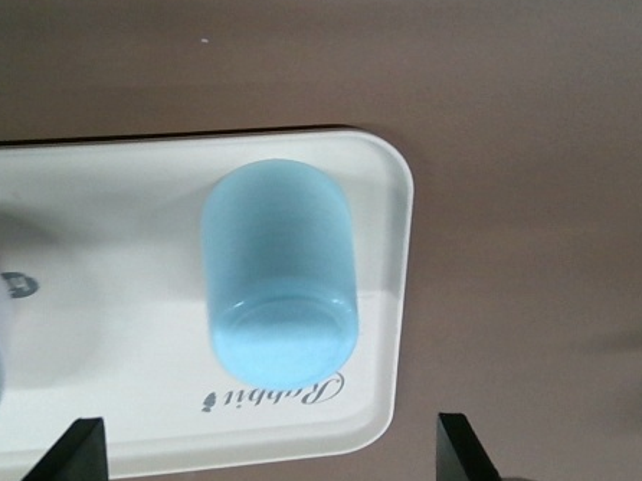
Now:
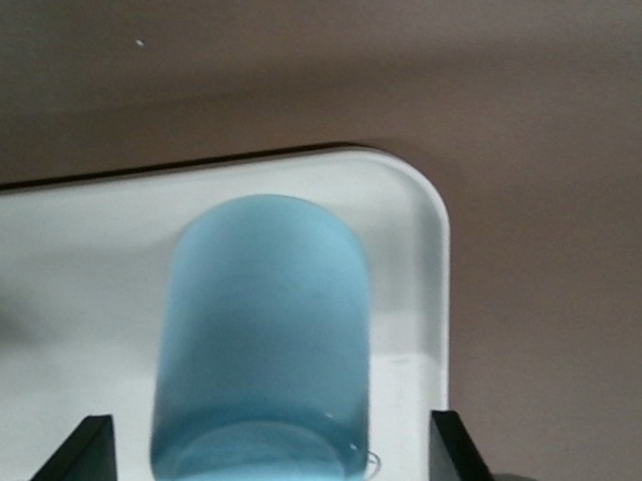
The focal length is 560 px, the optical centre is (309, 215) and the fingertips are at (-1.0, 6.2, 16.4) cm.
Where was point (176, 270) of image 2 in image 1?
[211, 211]
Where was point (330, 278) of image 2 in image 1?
[331, 218]
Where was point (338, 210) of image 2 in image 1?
[334, 175]
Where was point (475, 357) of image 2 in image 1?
[422, 295]
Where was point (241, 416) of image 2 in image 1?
[284, 292]
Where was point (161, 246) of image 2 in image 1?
[197, 195]
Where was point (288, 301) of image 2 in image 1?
[306, 229]
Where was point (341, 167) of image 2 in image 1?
[339, 143]
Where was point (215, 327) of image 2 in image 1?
[258, 242]
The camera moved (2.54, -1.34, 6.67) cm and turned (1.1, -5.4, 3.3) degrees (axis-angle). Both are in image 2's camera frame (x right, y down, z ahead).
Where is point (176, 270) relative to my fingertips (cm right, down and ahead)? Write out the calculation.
Same point in image 1: (211, 211)
Lens distortion: small
Corrected for the turn = (211, 211) rotated by (-1.1, 5.4, -3.3) degrees = (265, 226)
Shift in x = 265 − 176 = 89 px
Pixels from centre = 265 − 309 = -44 px
Depth = (focal length × move right − pixels from centre × move ahead) ÷ shift = (560 × 2.54 − (-44) × 6.67) ÷ 89 = (1422.4 − (-293.48)) ÷ 89 = 1715.88 ÷ 89 = 19.3 cm
Right of the camera = (x − centre x) × depth ÷ focal length = (176 − 309) × 19.3 ÷ 560 = -4.6 cm
Down from the camera = (y − centre y) × depth ÷ focal length = (270 − 215) × 19.3 ÷ 560 = 1.9 cm
Offset = (right, down, depth) − fingertips = (-4.6, 1.9, 19.3) − (-1.0, 6.2, 16.4) = (-3.6, -4.3, 2.9) cm
Between the fingers? no
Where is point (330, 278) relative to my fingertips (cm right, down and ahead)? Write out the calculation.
Same point in image 1: (331, 218)
Lens distortion: small
Corrected for the turn = (331, 218) rotated by (-1.1, 5.4, -3.3) degrees = (385, 226)
Shift in x = 385 − 330 = 55 px
Pixels from centre = 385 − 309 = 76 px
Depth = (focal length × move right − pixels from centre × move ahead) ÷ shift = (560 × 2.54 − 76 × 6.67) ÷ 55 = (1422.4 − 506.92) ÷ 55 = 915.48 ÷ 55 = 16.6 cm
Right of the camera = (x − centre x) × depth ÷ focal length = (330 − 309) × 16.6 ÷ 560 = 0.6 cm
Down from the camera = (y − centre y) × depth ÷ focal length = (278 − 215) × 16.6 ÷ 560 = 1.9 cm
Offset = (right, down, depth) − fingertips = (0.6, 1.9, 16.6) − (-1.0, 6.2, 16.4) = (1.6, -4.3, 0.2) cm
Between the fingers? no
